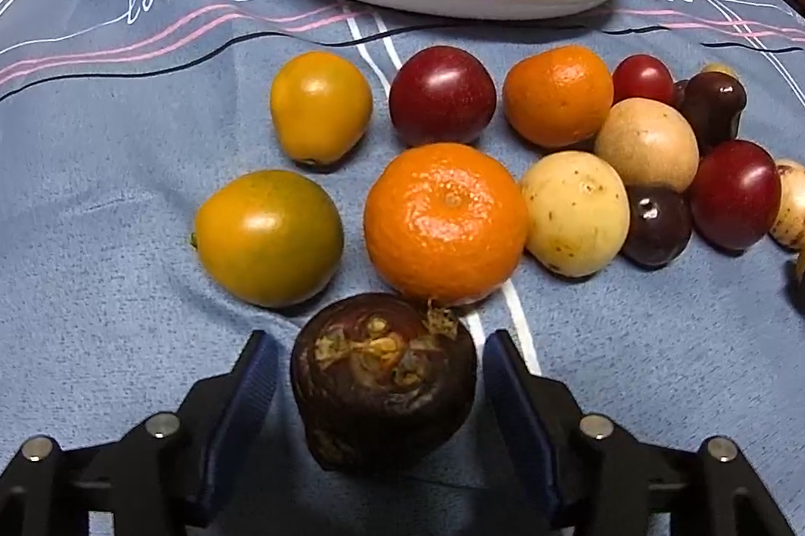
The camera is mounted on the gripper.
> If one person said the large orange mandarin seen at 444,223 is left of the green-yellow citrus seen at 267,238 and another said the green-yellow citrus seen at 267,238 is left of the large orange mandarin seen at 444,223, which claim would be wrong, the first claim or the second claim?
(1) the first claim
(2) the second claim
1
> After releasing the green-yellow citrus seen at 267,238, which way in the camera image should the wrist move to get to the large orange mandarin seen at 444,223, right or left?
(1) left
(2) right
2
